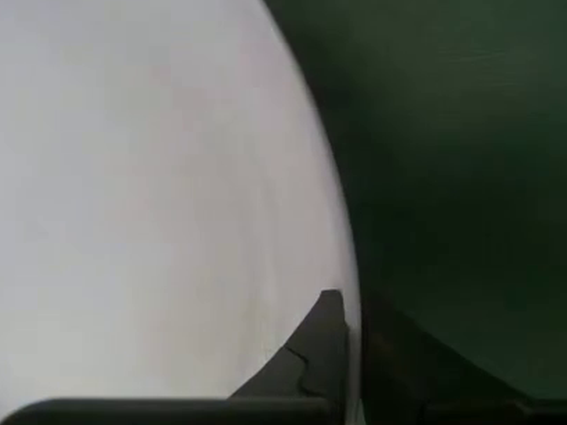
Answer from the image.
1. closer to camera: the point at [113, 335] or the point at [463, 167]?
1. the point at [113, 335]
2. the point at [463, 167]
2
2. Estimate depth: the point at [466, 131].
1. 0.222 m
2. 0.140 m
2
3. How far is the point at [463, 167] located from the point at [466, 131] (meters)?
0.011 m
